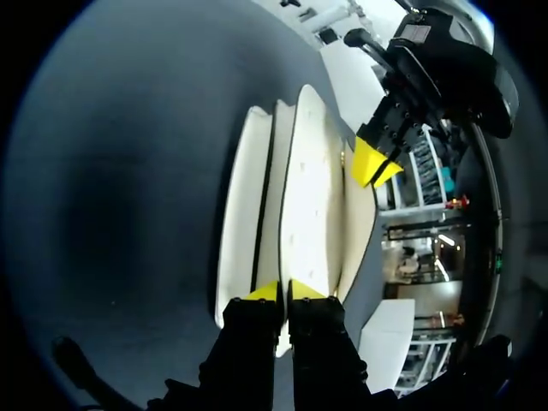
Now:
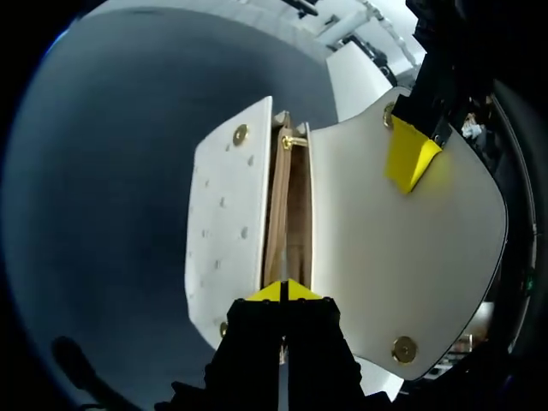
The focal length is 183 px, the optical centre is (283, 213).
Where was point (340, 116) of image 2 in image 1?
[340, 107]
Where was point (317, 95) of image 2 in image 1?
[321, 83]
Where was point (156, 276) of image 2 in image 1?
[202, 312]
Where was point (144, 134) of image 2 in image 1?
[159, 89]
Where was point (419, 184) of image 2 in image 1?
moved
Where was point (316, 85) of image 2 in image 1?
[319, 73]
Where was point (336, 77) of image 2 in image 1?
[333, 68]
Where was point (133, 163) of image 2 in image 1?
[142, 130]
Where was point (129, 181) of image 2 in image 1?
[136, 158]
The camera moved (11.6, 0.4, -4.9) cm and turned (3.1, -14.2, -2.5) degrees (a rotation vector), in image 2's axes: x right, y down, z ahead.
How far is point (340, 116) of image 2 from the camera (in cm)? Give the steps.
Same point in image 1: (340, 107)
Lens distortion: too large to triangulate
Estimated depth ~ 43.7 cm
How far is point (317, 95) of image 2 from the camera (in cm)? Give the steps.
Same point in image 1: (321, 83)
Lens distortion: too large to triangulate
Estimated depth ~ 40.9 cm
